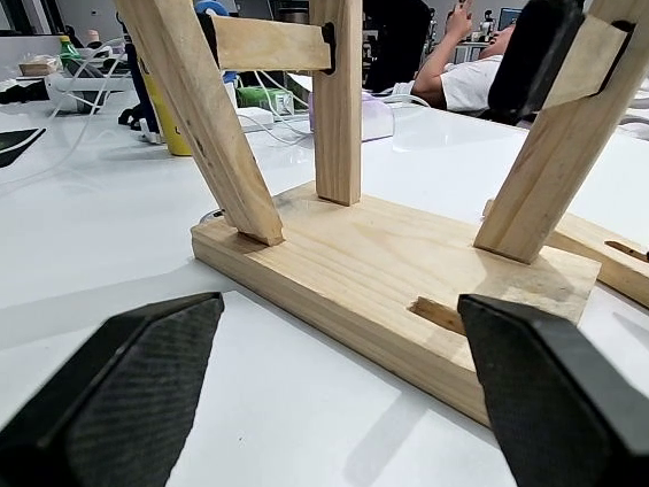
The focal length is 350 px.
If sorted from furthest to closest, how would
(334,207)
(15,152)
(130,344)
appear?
(15,152) > (334,207) > (130,344)

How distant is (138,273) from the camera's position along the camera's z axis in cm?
25.3

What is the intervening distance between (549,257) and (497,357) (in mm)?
174

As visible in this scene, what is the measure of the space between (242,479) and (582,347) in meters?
0.12

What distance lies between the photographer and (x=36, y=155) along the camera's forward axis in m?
0.56

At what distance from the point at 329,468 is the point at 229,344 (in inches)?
3.39

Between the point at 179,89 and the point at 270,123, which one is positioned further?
the point at 270,123

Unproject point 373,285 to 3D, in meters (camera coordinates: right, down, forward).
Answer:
(0.027, 0.023, 0.189)

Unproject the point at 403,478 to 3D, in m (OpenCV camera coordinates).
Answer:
(0.030, 0.088, 0.122)

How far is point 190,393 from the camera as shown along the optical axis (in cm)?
7.8

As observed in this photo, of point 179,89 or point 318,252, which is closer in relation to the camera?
point 179,89

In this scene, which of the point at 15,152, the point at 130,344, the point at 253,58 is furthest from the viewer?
the point at 15,152

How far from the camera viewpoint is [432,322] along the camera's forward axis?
0.559ft

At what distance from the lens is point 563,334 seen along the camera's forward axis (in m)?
0.06

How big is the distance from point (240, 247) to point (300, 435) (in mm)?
128

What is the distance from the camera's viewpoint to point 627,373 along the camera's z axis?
0.531 feet

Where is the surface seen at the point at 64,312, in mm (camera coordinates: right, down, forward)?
(-159, 43, 216)

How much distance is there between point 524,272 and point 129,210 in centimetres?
35.1

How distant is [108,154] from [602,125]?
23.61 inches

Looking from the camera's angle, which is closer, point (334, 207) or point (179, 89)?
point (179, 89)

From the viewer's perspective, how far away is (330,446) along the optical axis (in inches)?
5.23

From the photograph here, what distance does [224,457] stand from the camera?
0.13m

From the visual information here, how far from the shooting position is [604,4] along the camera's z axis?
155 mm
